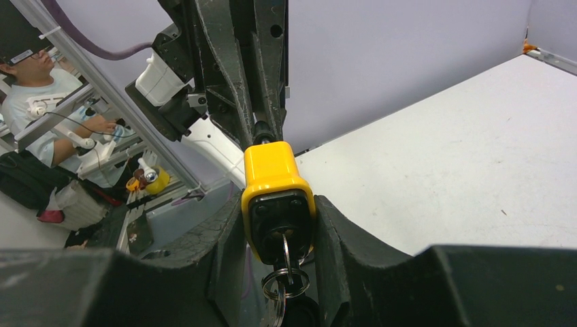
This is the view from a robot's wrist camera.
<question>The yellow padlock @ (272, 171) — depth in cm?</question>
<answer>11.9</answer>
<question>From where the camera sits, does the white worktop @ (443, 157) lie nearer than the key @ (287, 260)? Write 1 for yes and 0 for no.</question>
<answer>0</answer>
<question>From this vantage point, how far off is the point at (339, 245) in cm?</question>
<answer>8.3</answer>
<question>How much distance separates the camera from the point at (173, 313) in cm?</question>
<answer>5.5</answer>
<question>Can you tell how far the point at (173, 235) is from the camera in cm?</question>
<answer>82.8</answer>
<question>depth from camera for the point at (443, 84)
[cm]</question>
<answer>86.1</answer>
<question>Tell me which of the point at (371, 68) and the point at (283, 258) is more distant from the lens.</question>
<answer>point at (371, 68)</answer>
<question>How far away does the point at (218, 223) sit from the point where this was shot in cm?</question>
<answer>10.0</answer>
